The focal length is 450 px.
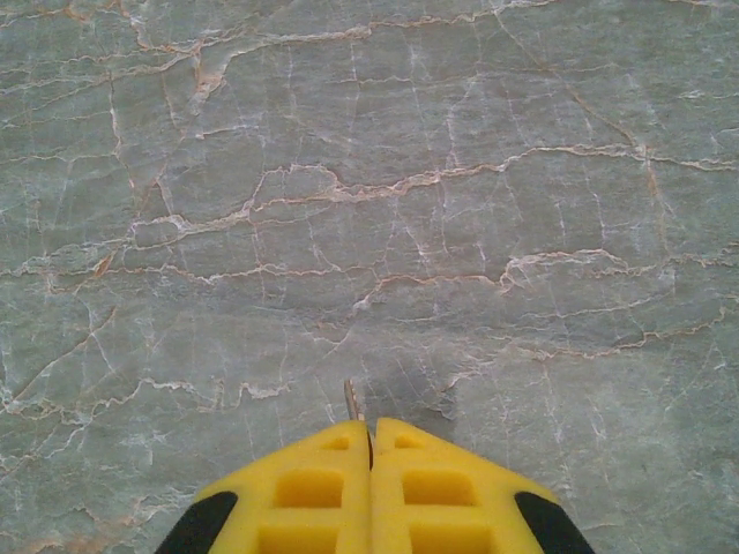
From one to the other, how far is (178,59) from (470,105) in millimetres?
120

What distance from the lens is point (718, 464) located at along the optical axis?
0.130 meters

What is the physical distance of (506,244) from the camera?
0.153 m

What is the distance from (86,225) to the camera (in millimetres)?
166

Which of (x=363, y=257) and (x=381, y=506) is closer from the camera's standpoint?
(x=381, y=506)

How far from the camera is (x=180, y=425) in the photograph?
0.144 m

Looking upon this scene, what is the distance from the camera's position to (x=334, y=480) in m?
0.072

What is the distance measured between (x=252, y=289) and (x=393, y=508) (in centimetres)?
10.7

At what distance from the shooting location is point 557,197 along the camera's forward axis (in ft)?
0.513

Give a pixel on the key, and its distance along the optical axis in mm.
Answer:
(351, 399), 142 mm

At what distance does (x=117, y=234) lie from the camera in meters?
0.164

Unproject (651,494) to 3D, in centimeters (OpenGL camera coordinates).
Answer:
(8.0, -6.4, -12.9)

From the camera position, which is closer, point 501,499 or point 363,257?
point 501,499

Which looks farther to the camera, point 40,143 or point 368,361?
point 40,143

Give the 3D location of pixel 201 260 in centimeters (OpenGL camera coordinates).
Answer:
(-6.1, 0.5, -15.9)

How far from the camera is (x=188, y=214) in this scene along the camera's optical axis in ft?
0.538

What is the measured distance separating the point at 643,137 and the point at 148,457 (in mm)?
200

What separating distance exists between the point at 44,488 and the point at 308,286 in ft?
0.343
